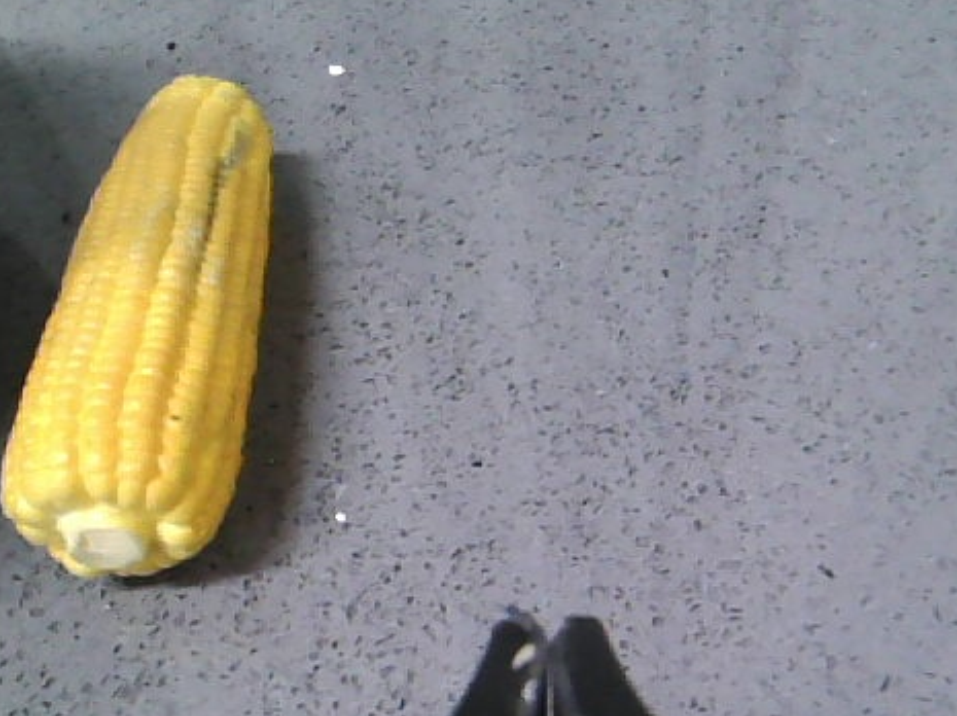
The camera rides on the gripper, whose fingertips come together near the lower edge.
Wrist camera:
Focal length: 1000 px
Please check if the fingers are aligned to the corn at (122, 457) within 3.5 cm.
No
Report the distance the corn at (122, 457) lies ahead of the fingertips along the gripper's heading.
97 mm
